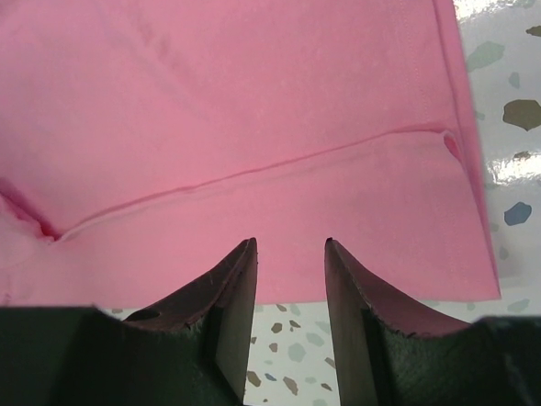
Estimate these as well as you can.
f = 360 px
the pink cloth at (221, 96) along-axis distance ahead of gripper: 145 mm
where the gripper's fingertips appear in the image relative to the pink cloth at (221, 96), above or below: below
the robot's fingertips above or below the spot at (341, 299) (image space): above
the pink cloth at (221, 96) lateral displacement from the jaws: 51 mm left
